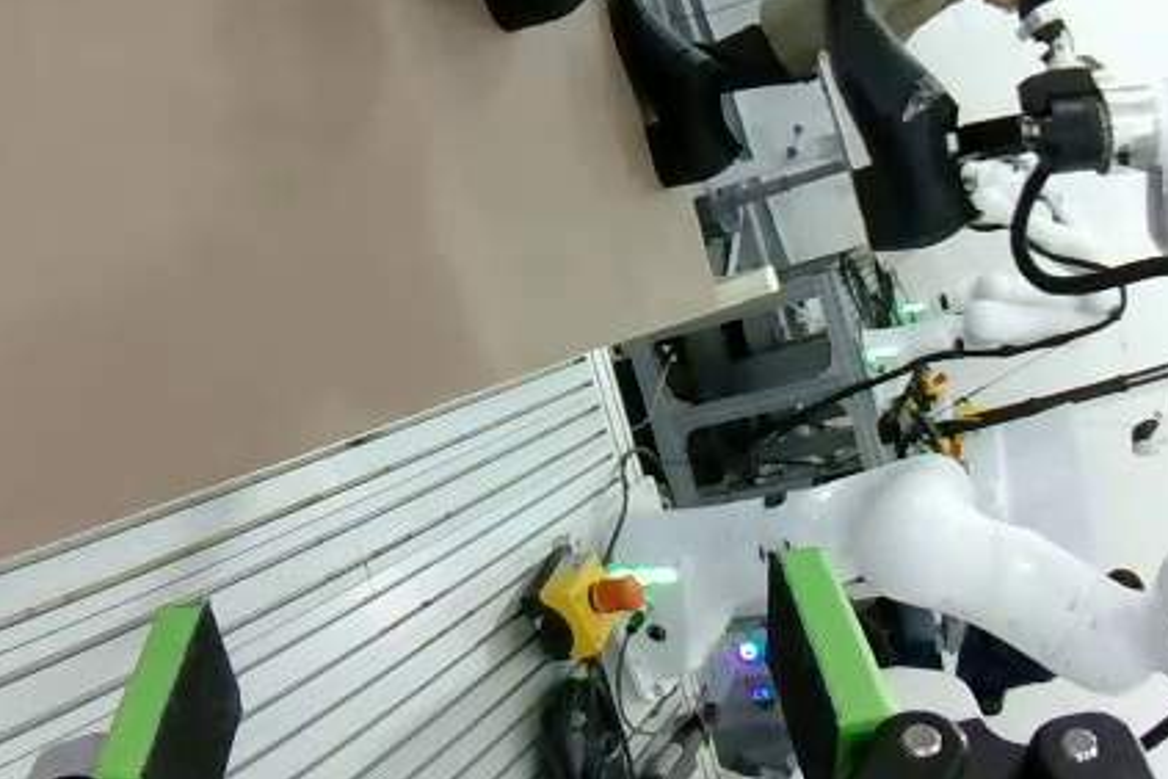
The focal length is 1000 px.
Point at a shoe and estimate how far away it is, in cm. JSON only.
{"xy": [677, 78], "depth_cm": 110.1}
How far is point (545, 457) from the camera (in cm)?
103.5
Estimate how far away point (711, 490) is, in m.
2.959
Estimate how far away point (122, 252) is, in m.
0.476
